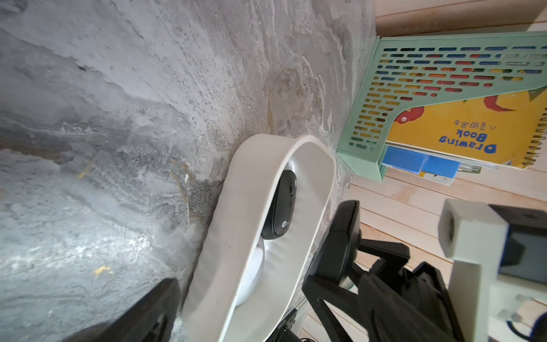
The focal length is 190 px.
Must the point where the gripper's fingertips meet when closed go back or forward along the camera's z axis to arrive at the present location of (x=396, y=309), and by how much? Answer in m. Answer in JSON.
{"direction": "back", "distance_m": 0.024}

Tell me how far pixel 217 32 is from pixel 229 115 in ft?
0.193

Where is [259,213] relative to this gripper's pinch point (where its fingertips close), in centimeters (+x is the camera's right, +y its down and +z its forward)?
(-0.7, -2.2, 5.5)

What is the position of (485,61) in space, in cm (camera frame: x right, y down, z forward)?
(38.1, -18.7, 33.6)

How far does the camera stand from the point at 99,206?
0.388 ft

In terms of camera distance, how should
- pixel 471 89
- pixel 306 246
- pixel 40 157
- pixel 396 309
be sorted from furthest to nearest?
1. pixel 471 89
2. pixel 306 246
3. pixel 40 157
4. pixel 396 309

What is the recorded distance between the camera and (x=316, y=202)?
0.900 feet

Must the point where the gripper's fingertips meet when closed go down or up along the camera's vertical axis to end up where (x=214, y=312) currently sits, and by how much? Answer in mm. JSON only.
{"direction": "down", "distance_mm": 60}

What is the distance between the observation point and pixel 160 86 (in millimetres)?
125

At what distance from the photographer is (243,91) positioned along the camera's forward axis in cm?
18.0

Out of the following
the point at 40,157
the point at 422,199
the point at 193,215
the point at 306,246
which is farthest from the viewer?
the point at 422,199

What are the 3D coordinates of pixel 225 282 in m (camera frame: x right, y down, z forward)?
(-0.037, 0.086, 0.164)

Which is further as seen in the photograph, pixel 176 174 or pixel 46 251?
pixel 176 174

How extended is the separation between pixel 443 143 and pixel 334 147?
18.9 cm

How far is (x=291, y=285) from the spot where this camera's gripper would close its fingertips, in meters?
0.219

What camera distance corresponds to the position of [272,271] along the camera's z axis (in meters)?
0.303

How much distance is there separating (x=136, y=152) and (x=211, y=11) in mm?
106

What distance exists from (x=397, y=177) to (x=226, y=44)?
732 millimetres

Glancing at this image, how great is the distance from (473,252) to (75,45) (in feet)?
0.752

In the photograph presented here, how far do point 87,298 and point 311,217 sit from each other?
24.0 cm

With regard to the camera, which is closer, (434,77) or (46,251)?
(46,251)

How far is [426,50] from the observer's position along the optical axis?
381mm

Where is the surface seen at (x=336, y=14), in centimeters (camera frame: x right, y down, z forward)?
(9.4, -20.8, 26.6)

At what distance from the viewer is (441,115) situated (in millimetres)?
355

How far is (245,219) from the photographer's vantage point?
0.522 ft

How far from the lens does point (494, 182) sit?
1.830 feet

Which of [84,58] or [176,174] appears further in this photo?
[176,174]
